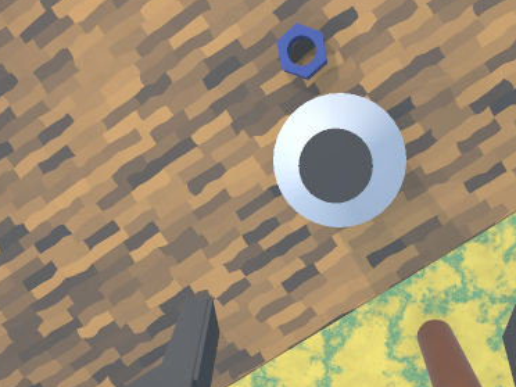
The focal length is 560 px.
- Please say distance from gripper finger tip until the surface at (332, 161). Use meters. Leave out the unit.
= 0.100
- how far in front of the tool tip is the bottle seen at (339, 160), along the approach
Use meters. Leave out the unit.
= 0.097
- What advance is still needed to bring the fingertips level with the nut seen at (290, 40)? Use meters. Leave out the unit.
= 0.287
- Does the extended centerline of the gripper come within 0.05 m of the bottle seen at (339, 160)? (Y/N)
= Y
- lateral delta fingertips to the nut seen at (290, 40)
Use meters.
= left: 0.035
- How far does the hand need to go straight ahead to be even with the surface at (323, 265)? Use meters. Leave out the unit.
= 0.205
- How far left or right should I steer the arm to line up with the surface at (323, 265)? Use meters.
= left: 0.010
